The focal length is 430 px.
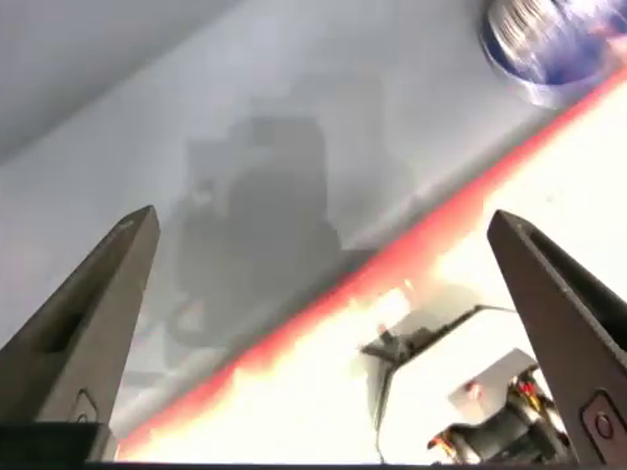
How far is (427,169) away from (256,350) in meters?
0.112

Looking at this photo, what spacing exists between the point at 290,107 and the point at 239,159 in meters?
0.036

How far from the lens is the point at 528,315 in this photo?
0.369 feet

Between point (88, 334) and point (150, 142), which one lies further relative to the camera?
point (150, 142)

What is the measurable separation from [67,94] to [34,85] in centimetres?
1.9

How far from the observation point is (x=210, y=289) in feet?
0.620

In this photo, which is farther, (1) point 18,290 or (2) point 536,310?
(1) point 18,290

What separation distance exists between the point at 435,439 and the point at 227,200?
0.882m

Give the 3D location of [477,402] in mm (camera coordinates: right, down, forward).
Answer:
(338, 348, 892)

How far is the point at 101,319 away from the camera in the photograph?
8.6 centimetres

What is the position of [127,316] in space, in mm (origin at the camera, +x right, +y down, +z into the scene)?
(-45, 20, 101)

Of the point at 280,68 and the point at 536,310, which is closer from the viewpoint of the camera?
the point at 536,310

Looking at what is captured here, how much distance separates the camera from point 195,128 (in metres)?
0.206

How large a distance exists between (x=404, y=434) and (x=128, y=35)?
0.872 meters

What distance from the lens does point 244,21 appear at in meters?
0.218

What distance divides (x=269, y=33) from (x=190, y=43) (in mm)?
41

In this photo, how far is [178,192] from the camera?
20.0cm

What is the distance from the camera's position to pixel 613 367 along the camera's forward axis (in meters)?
0.082

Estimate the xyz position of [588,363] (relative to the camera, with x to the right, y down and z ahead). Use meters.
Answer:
(0.056, 0.026, 0.089)

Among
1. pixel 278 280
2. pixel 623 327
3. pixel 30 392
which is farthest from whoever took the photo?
pixel 278 280

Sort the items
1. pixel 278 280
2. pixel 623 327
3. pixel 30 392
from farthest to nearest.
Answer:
pixel 278 280
pixel 623 327
pixel 30 392

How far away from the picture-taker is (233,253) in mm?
192

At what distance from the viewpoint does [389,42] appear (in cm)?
21.3
